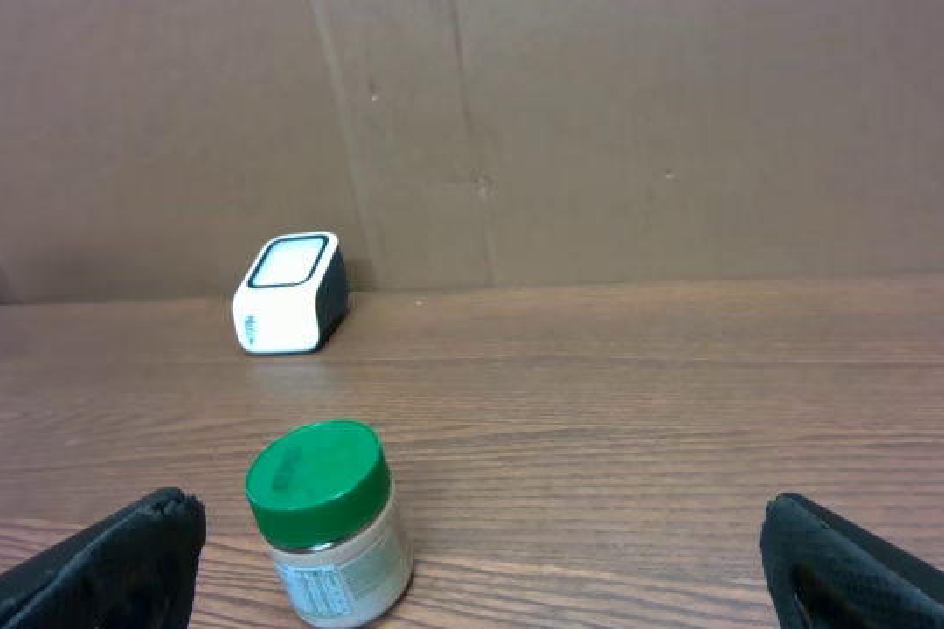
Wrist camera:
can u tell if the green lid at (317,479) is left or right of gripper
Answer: Left.
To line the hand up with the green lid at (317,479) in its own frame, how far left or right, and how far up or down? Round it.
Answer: 0.08 m left, 0.11 m down.
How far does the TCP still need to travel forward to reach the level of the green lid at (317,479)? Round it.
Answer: 0.13 m.
